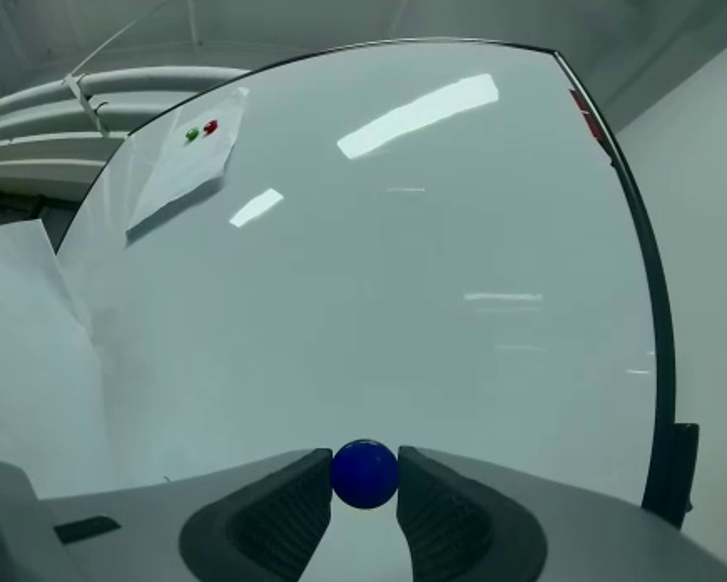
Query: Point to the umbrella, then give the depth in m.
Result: No umbrella in view.
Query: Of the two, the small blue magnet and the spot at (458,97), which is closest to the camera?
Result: small blue magnet
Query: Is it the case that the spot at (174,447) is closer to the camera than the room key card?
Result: Room key card not visible.
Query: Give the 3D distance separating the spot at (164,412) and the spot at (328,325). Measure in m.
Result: 0.177
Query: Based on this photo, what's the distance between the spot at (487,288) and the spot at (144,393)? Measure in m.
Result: 0.320
